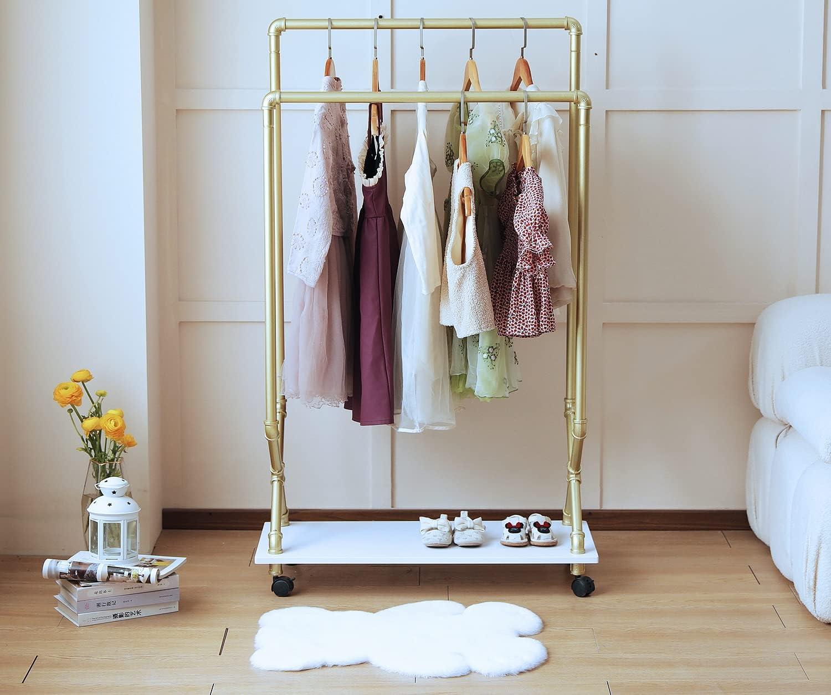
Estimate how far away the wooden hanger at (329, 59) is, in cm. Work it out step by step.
Opposite edges: (329, 18), (329, 77)
True size ~ 15.5 cm
Apparent size = 77 - 18 = 59 px
Focal length ~ 870 px
Depth = focal length * true size / apparent size = 870 * 15.5 / 59 = 228.6 cm
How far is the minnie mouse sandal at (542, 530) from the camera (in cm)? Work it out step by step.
Opposite edges: (541, 514), (541, 546)
True size ~ 8.6 cm
Apparent size = 546 - 514 = 32 px
Depth = focal length * true size / apparent size = 870 * 8.6 / 32 = 233.8 cm
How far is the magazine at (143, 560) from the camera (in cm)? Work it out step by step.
Opposite edges: (69, 560), (179, 568)
True size ~ 28.0 cm
Apparent size = sqrt((179 - 69)**2 + (568 - 560)**2) = 110 px
Depth = focal length * true size / apparent size = 870 * 28.0 / 110 = 221.5 cm
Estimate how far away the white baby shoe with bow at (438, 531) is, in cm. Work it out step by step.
Opposite edges: (419, 531), (452, 531)
True size ~ 8.8 cm
Apparent size = 452 - 419 = 33 px
Depth = focal length * true size / apparent size = 870 * 8.8 / 33 = 232.0 cm
